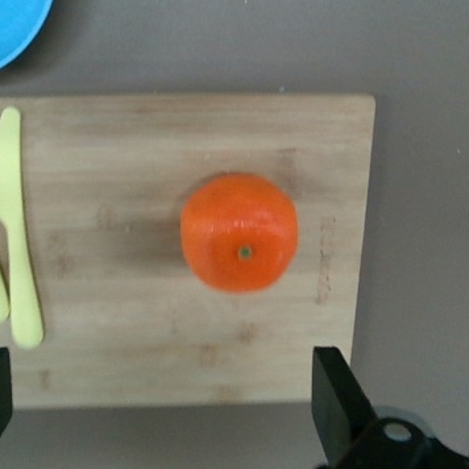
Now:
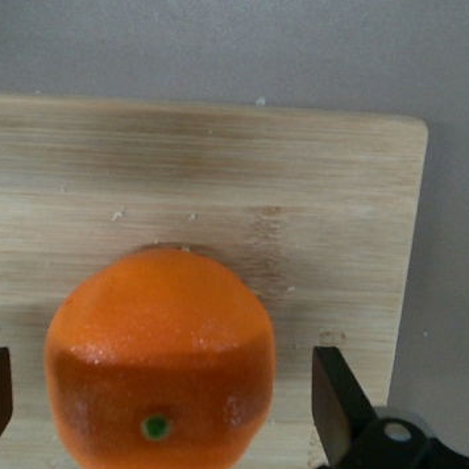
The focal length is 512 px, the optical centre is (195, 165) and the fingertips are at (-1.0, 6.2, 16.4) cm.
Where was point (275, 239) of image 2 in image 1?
[294, 166]
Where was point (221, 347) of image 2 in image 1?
[272, 218]
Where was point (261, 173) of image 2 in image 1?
[284, 130]
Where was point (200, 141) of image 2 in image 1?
[250, 114]
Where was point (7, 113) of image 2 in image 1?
[143, 105]
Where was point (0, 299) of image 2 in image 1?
[141, 209]
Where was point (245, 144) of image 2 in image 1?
[275, 114]
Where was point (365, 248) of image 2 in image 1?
[343, 168]
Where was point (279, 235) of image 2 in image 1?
[296, 164]
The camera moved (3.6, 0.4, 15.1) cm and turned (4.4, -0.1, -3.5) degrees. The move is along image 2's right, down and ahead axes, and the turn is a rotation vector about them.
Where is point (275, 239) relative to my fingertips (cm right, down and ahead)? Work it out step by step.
Same point in image 1: (294, 166)
Lens distortion: small, but the parallax is too slight for a reliable depth
Estimated depth ~ 19.1 cm
Right of the camera = (x - centre x) * depth / focal length = (275 - 195) * 19.1 / 512 = 3.0 cm
Down from the camera = (y - centre y) * depth / focal length = (239 - 165) * 19.1 / 512 = 2.8 cm
Offset = (right, down, depth) - fingertips = (3.0, 2.8, 19.1) - (-1.0, 6.2, 16.4) = (4.0, -3.4, 2.7) cm
Between the fingers? no
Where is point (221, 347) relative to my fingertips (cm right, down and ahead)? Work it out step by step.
Same point in image 1: (272, 218)
Lens distortion: small
Corrected for the turn = (272, 218) rotated by (-4.4, 0.1, 3.5) degrees = (269, 263)
Disparity in y = 263 - 347 = -84 px
Pixels from centre = 263 - 165 = 98 px
Depth = (focal length * move down - pixels from centre * move ahead) / disparity = (512 * 0.4 - 98 * 15.1) / (-84) = (204.8 - 1479.8) / (-84) = -1275 / (-84) = 15.2 cm
Right of the camera = (x - centre x) * depth / focal length = (221 - 195) * 15.2 / 512 = 0.8 cm
Down from the camera = (y - centre y) * depth / focal length = (347 - 165) * 15.2 / 512 = 5.4 cm
Offset = (right, down, depth) - fingertips = (0.8, 5.4, 15.2) - (-1.0, 6.2, 16.4) = (1.8, -0.8, -1.2) cm
Between the fingers? yes
